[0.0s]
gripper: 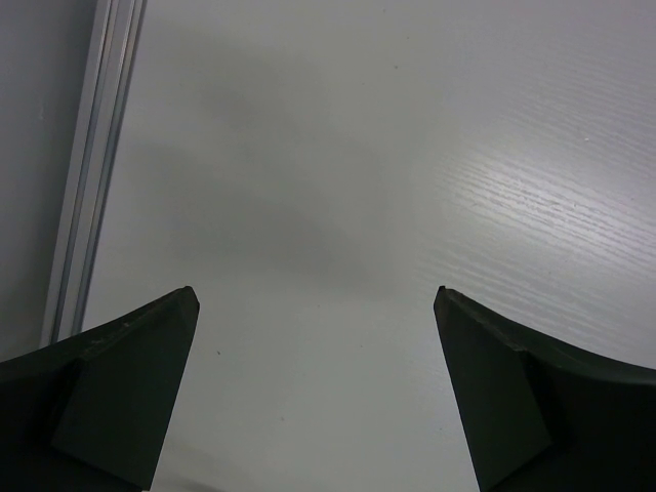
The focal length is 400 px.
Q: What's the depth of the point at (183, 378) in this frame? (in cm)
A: Around 30.7 centimetres.
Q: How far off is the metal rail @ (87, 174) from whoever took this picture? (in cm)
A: Around 29.5 centimetres.
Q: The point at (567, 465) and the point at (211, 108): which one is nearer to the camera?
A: The point at (567, 465).
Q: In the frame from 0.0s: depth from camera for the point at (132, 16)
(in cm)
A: Around 25.7 centimetres.
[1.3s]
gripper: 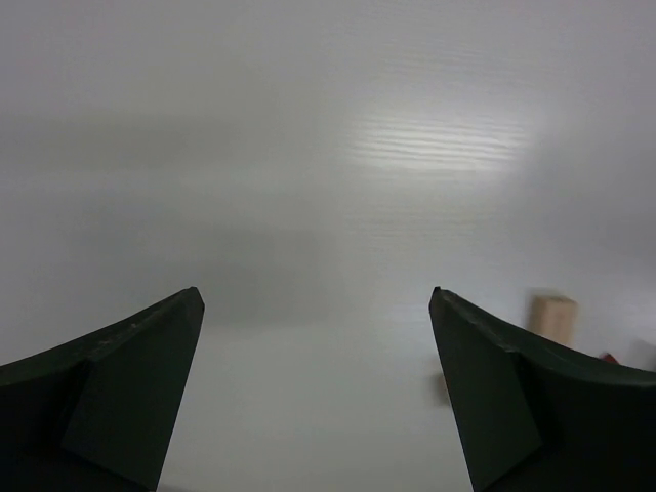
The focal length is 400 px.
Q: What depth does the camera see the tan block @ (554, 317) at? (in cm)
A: Around 29.5 centimetres.
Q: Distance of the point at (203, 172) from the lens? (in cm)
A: Around 26.0 centimetres.
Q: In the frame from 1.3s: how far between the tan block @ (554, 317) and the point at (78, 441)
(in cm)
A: Around 30.5 centimetres.
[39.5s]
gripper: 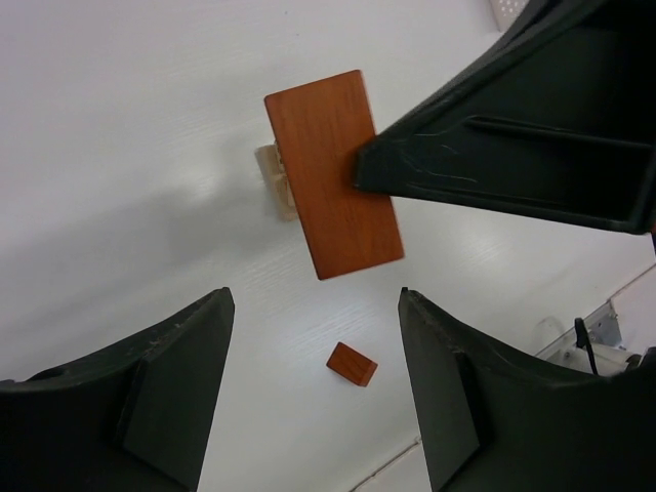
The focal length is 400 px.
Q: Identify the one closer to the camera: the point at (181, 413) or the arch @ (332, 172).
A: The point at (181, 413).
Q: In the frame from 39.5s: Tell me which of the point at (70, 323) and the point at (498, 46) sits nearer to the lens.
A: The point at (498, 46).
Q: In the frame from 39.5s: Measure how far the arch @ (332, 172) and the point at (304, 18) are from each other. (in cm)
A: Around 35.1 centimetres.
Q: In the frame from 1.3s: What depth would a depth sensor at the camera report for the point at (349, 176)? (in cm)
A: Around 26.7 centimetres.
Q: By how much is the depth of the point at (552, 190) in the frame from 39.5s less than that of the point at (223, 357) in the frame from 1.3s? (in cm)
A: 16.9 centimetres.
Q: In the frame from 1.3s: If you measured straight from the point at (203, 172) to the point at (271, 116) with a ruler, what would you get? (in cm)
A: Around 5.7 centimetres.
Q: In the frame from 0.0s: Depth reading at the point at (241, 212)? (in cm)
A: Around 27.1 centimetres.
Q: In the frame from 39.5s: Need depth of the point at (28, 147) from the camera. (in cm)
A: Around 31.5 centimetres.
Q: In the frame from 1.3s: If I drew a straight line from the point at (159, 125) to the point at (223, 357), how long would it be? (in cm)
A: Around 16.4 centimetres.
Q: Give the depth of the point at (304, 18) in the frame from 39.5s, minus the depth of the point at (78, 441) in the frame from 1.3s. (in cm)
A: 32.7 centimetres.
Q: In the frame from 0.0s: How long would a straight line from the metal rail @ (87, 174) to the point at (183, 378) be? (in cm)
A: Around 16.9 centimetres.
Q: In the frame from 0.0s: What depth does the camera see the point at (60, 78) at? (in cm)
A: Around 30.9 centimetres.
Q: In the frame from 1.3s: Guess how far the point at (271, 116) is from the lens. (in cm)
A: Around 25.6 centimetres.
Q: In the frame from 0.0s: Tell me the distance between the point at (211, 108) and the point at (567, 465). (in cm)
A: Around 25.8 centimetres.
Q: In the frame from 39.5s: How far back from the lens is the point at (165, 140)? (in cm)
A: Around 35.6 centimetres.
